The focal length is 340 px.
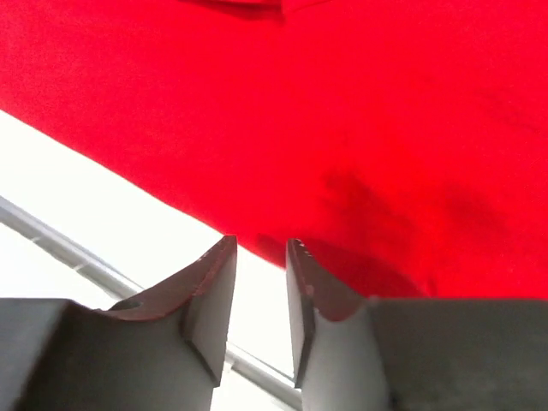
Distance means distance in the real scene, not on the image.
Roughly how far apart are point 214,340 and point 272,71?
4.51 inches

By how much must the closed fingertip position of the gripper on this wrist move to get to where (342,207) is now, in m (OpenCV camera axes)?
(0.039, -0.018, 0.011)

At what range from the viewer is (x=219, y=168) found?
0.180 metres

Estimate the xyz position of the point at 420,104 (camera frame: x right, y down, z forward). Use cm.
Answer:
(5.8, -4.2, 13.2)

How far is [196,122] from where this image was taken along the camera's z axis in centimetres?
17.6

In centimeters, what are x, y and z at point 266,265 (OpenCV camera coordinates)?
(-0.4, 3.2, 19.2)

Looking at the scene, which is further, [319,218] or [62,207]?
[62,207]

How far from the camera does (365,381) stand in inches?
1.62

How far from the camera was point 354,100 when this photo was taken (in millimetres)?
141

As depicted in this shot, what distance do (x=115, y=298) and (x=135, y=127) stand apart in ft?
0.467

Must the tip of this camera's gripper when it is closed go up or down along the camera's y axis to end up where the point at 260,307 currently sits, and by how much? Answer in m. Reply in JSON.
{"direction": "down", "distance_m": 0.043}

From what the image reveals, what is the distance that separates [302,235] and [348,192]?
0.034 metres

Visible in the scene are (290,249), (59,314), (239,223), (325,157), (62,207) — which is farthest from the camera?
(62,207)

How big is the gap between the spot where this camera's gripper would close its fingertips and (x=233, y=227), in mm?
45

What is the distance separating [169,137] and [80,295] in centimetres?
17.4

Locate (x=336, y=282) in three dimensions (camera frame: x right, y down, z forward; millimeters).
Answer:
(18, 20, 94)

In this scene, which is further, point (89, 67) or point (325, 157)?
point (89, 67)

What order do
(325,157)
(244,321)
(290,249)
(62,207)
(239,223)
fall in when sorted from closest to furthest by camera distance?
(290,249)
(325,157)
(239,223)
(244,321)
(62,207)

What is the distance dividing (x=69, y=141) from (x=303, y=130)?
0.162 meters

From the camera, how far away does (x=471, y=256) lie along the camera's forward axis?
145 millimetres

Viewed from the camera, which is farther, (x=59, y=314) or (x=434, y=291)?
(x=434, y=291)

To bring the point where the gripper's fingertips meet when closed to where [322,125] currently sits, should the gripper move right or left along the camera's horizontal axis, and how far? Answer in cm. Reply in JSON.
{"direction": "right", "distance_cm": 2.8}

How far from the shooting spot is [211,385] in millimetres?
98

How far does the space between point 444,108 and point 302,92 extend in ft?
0.192

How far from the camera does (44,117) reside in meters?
0.221

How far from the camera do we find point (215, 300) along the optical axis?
0.103 m

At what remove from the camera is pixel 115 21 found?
6.91 inches
